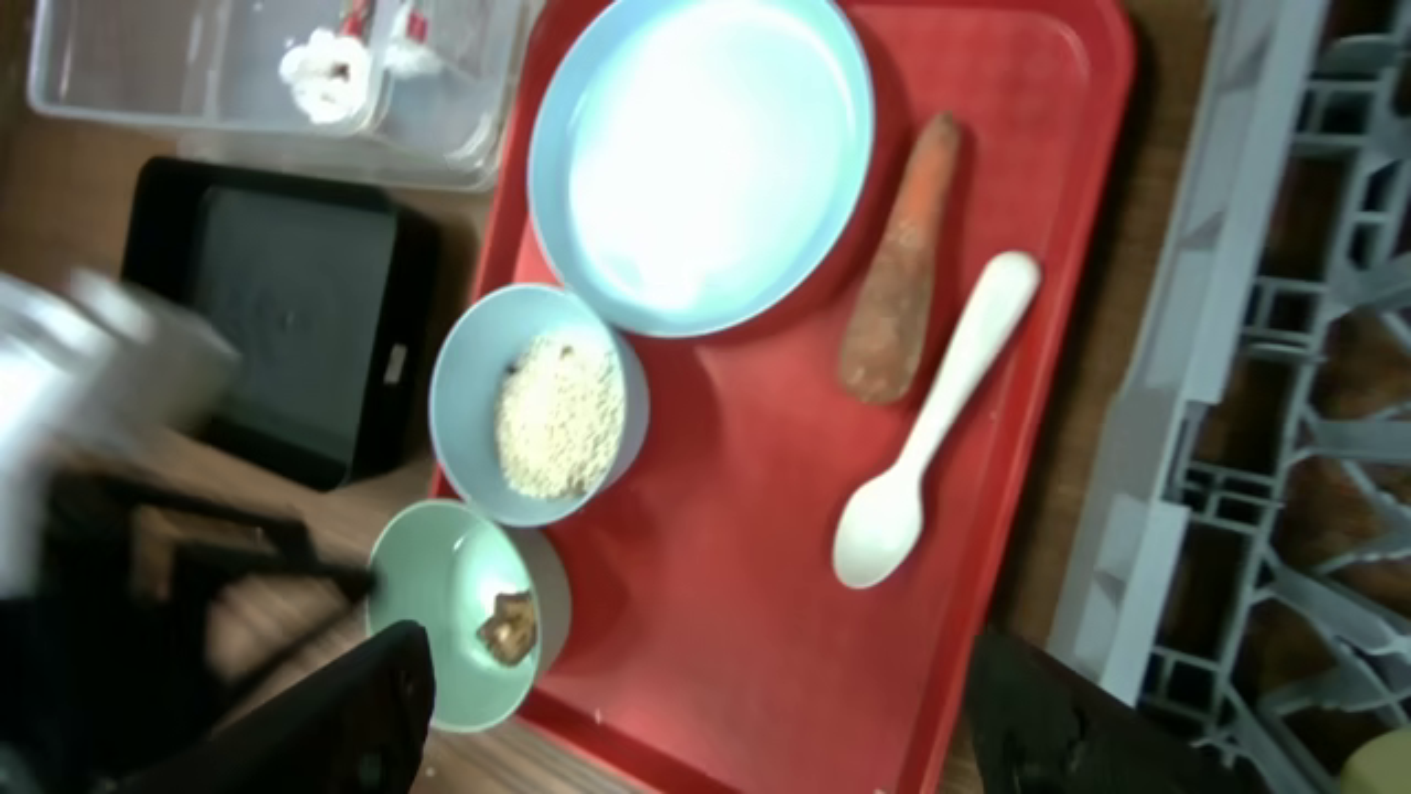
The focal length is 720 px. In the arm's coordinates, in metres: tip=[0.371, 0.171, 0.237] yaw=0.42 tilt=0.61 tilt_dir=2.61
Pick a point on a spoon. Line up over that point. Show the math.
Spoon: at (927, 451)
Where the gripper would land: (906, 505)
Gap right in the picture ~ 0.009 m
Gap up in the picture ~ 0.023 m
Picture right, in the arm's axes = (cos(yaw), sin(yaw)) = (cos(0.42), sin(0.42)) = (0.913, 0.408)
Picture up, in the arm's axes = (-sin(yaw), cos(yaw)) = (-0.408, 0.913)
Move = gap right * picture right + gap up * picture up = 0.009 * (0.913, 0.408) + 0.023 * (-0.408, 0.913) = (-0.001, 0.025) m
Target = tip + move = (0.371, 0.171) + (-0.001, 0.025) = (0.370, 0.196) m
Length of the move = sqrt((-0.001)**2 + 0.025**2) = 0.025 m
Lined up before the move (within 0.02 m)? 0.025 >= 0.02, so no
